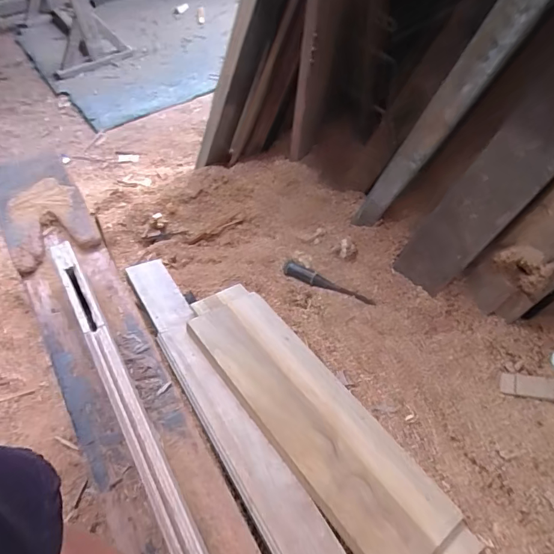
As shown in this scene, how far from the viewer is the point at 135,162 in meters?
2.185

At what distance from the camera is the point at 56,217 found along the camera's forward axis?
100.4 cm

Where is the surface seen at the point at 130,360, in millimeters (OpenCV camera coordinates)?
(-272, 155, 805)

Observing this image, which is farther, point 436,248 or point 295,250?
point 295,250

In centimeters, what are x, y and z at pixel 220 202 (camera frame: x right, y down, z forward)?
(-20.1, -26.5, 155.1)

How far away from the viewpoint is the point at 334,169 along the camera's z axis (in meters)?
1.357

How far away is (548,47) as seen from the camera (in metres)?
0.719

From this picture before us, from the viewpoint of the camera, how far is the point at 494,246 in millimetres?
892

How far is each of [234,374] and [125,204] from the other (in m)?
1.149

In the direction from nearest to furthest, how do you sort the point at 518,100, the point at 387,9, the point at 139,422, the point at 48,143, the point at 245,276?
1. the point at 139,422
2. the point at 518,100
3. the point at 387,9
4. the point at 245,276
5. the point at 48,143

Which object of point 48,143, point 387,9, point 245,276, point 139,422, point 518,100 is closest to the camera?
point 139,422

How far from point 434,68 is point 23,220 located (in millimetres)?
983

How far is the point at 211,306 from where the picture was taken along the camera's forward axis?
1018 mm

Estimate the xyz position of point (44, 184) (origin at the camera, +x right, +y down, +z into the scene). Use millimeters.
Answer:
(-558, -222, 1043)

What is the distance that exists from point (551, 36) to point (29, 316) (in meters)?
1.736

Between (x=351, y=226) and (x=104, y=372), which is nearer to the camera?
(x=104, y=372)

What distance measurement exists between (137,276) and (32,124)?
1.883 metres

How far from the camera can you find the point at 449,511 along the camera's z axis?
0.764m

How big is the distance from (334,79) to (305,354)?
2.361 feet

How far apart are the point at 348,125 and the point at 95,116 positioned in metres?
1.800

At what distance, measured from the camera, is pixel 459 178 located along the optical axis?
88.2 centimetres

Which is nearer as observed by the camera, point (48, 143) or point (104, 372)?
point (104, 372)

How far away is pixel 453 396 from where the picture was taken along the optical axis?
0.884 metres
